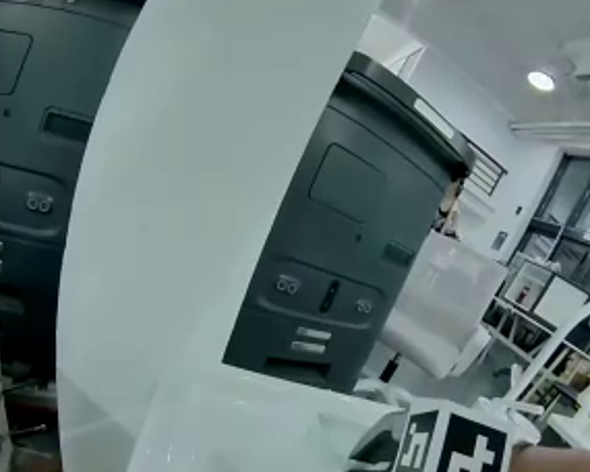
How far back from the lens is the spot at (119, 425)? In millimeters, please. Approx. 366 mm.
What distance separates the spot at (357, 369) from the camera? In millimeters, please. Approx. 858 mm.
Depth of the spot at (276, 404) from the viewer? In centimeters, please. Approx. 34.5 cm.
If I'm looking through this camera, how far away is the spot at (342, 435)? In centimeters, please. Approx. 33.4 cm.
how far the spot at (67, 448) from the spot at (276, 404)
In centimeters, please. Approx. 35.5 cm.
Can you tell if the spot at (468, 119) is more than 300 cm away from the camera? Yep.
